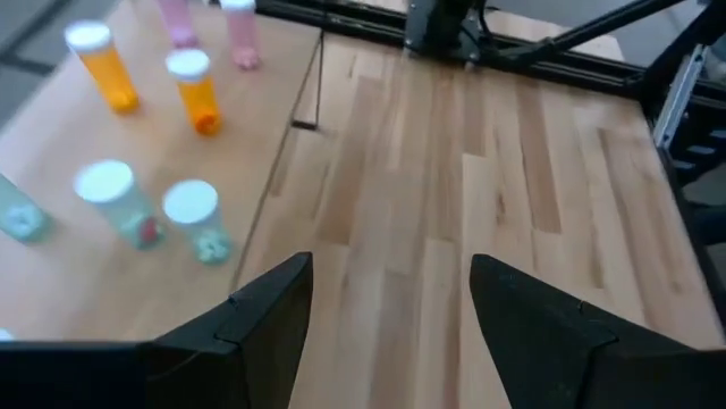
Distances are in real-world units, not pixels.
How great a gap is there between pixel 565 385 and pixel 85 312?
0.250 metres

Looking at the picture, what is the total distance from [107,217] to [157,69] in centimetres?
17.5

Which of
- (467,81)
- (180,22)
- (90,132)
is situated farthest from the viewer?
(467,81)

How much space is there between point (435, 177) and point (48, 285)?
39.8 cm

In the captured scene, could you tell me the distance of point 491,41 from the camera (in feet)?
2.001

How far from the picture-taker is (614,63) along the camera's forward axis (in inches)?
25.23

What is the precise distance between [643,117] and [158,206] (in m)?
0.721

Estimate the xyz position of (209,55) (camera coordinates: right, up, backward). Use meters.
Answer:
(-0.143, 0.140, -0.336)

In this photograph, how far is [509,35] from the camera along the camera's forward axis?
650mm

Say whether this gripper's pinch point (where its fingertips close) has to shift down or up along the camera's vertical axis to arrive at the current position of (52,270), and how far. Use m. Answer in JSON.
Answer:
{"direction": "down", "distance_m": 0.020}

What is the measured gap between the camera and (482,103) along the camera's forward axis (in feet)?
1.876

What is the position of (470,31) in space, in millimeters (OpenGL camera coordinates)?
(170, 285, -591)

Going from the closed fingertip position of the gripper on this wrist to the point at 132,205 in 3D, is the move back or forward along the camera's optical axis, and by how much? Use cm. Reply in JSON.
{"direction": "forward", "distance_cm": 9.2}

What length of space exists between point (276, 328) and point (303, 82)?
301 millimetres

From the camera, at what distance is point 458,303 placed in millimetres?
402

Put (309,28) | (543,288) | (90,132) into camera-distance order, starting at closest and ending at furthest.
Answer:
(543,288) < (90,132) < (309,28)

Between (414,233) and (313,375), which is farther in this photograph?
(414,233)

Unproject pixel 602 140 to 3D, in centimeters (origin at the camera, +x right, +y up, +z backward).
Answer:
(37.0, 10.4, -56.6)

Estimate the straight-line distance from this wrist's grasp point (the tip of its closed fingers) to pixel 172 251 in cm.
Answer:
18.8

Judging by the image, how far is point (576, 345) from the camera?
63 millimetres

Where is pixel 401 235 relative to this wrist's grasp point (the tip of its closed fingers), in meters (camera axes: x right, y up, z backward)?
(0.032, -0.014, -0.325)

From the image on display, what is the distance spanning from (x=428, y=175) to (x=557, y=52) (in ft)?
1.048

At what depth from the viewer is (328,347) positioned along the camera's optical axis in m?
0.362

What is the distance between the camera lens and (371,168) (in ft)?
1.572

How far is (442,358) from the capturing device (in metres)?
0.371

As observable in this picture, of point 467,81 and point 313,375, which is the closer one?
point 313,375

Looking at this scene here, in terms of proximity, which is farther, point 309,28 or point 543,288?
point 309,28
